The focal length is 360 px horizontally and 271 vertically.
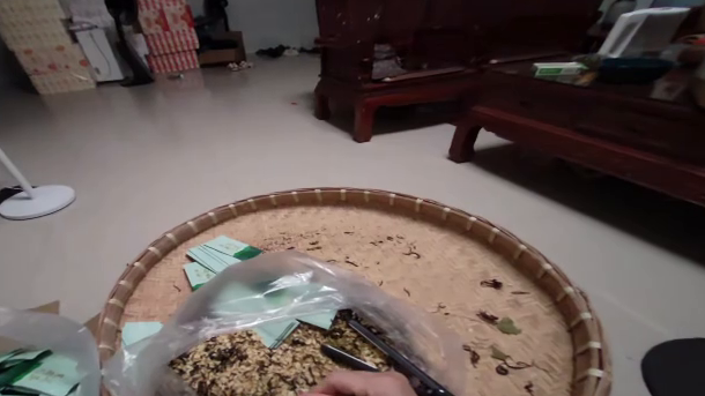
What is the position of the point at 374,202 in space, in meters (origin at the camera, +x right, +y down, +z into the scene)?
(0.038, 0.015, 0.800)

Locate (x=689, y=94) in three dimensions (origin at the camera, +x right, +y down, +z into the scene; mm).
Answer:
(906, -370, 1312)

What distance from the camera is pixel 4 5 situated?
3.079 metres

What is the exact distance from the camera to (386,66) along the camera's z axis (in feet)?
6.954

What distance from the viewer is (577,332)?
20.36 inches

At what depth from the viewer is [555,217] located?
1738 mm

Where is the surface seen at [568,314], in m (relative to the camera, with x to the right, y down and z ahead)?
(0.278, 0.209, 0.545)

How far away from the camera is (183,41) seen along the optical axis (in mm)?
4357

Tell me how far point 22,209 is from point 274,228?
5.273 ft

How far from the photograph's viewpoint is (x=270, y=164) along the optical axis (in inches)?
75.80

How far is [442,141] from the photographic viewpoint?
2289 mm

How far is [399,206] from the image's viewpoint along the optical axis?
2.573ft

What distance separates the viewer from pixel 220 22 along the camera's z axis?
480.7 centimetres

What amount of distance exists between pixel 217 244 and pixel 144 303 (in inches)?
8.06

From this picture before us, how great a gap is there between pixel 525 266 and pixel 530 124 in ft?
3.742
